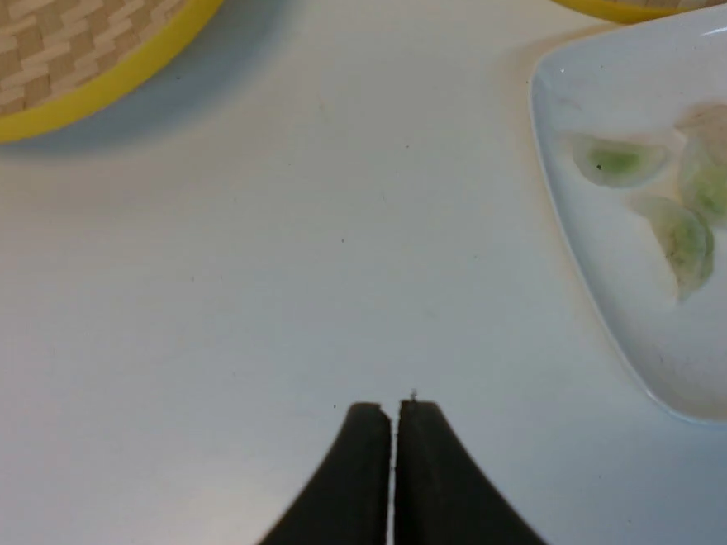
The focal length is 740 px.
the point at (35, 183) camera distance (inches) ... 17
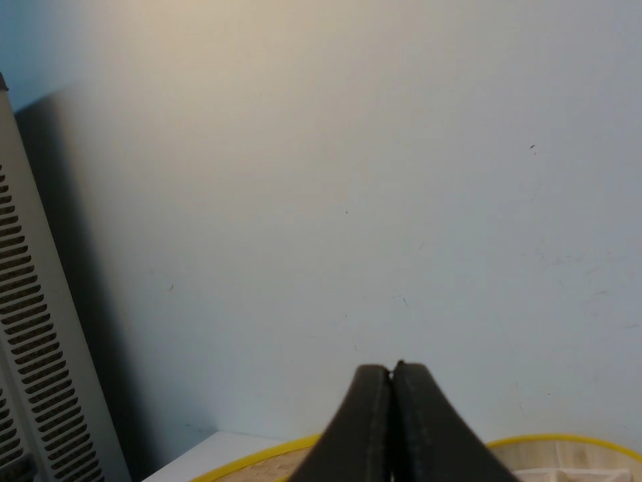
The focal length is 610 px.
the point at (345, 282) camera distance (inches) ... 32
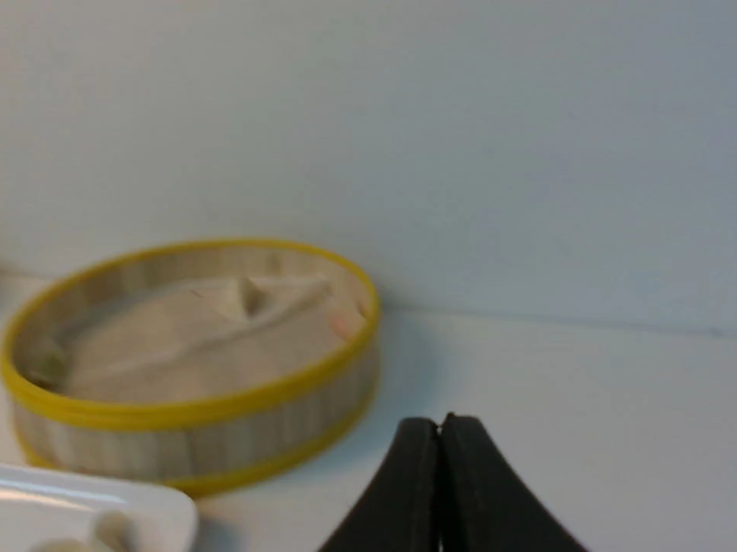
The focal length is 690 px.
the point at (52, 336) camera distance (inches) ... 21
